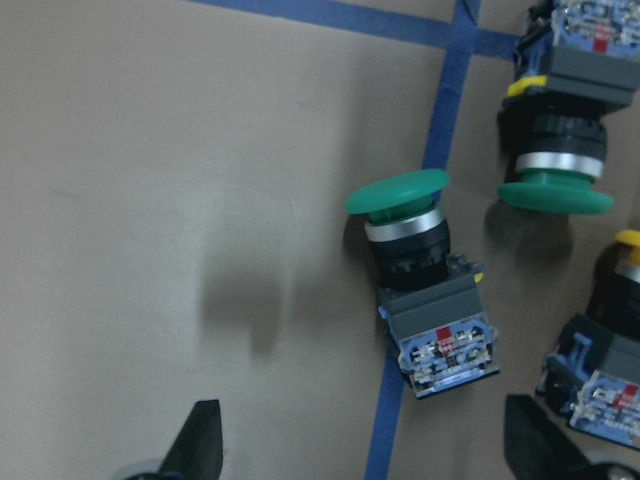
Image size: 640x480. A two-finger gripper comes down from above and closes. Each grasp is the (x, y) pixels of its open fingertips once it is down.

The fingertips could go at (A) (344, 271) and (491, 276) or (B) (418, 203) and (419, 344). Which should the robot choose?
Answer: A

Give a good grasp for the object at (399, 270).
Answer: [[344, 301], [494, 251]]

